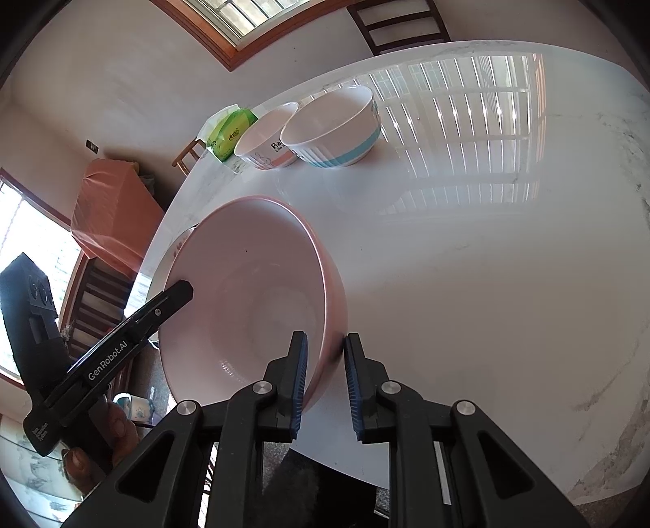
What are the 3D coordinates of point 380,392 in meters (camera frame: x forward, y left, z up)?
(0.076, -0.019, -0.039)

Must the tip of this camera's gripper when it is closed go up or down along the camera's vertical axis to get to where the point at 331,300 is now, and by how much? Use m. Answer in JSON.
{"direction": "up", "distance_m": 0.026}

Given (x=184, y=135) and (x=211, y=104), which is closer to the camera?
(x=211, y=104)

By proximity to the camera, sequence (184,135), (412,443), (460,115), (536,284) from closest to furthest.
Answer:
(412,443), (536,284), (460,115), (184,135)

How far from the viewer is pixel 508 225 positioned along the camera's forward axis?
0.144 meters

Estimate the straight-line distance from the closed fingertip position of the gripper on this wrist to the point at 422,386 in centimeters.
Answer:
6.9

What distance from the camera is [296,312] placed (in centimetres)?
16.9

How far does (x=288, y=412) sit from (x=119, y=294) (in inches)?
117.62

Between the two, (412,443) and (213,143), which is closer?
(412,443)

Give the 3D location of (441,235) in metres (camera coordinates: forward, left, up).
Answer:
(0.171, -0.088, 0.031)

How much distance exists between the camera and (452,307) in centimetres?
14.7

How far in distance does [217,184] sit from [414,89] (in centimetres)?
40.8

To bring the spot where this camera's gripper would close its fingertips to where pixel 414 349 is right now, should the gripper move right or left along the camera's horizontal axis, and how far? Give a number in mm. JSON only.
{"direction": "right", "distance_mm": 57}

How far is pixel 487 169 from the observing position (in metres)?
0.168

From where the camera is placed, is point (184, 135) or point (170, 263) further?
point (184, 135)

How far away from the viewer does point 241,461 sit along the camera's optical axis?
1.81 inches

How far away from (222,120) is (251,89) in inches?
34.15

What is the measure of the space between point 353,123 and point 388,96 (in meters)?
0.178

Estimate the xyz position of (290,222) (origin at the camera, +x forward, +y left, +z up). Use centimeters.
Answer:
(14.4, 2.0, 3.1)

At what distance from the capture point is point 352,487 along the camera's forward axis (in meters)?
0.128

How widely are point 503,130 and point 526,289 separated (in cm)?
17.1

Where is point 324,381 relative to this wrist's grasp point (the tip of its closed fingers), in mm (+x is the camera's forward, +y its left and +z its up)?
(-24, 1, -10)

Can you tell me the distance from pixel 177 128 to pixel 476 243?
6.381 feet

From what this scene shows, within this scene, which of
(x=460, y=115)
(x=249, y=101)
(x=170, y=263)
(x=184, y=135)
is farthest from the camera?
(x=184, y=135)

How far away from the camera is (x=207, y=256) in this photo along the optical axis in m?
0.172

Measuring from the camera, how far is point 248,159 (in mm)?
295

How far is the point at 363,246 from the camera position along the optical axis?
0.672 feet
